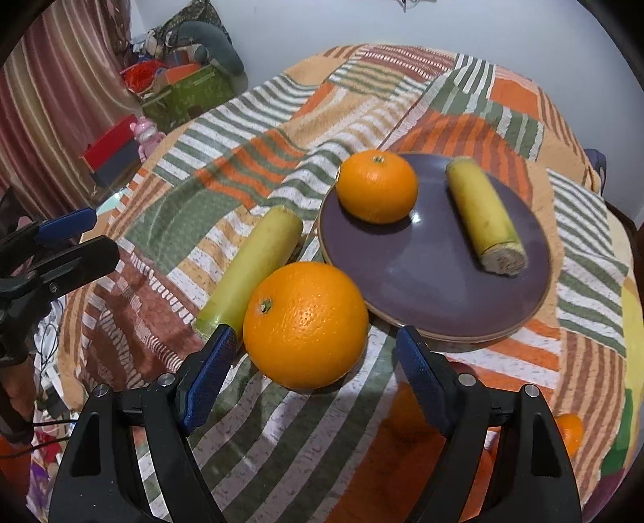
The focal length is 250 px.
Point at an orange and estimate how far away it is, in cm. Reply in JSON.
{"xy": [307, 316], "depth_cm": 10.2}
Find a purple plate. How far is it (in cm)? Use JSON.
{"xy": [417, 271], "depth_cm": 16.2}
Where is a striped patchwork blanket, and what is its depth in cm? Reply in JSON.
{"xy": [280, 454], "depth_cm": 9.9}
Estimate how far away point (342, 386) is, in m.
0.13
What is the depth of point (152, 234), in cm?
21.2
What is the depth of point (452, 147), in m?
0.24
